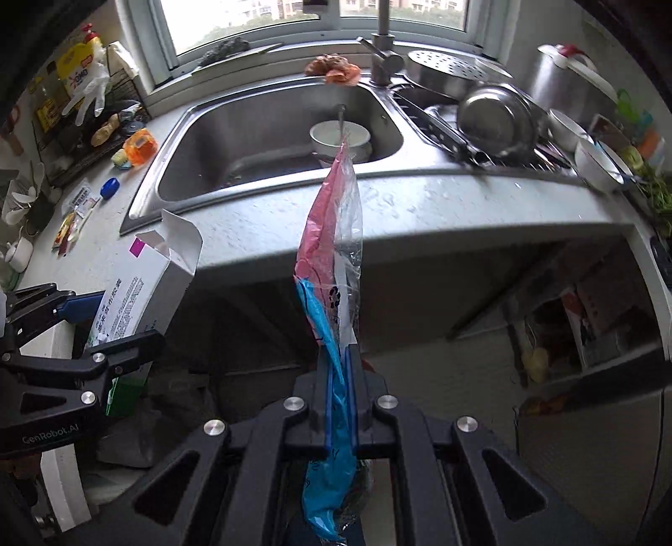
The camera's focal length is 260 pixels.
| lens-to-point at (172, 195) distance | 361 millimetres |
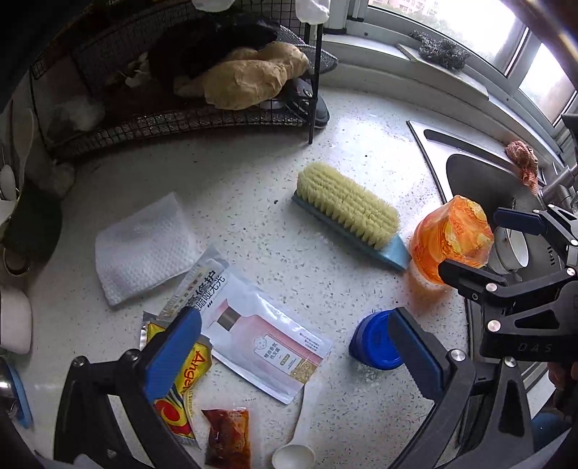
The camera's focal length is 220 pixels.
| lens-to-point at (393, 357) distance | 126 millimetres |
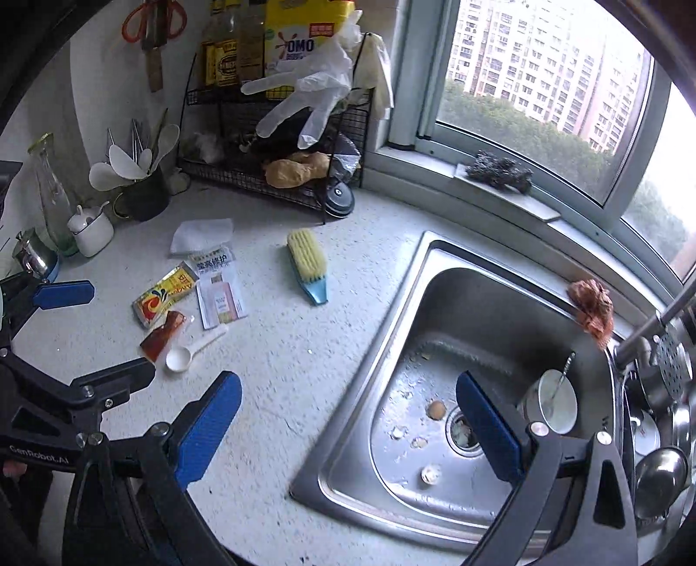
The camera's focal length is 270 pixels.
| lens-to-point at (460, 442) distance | 407 millimetres |
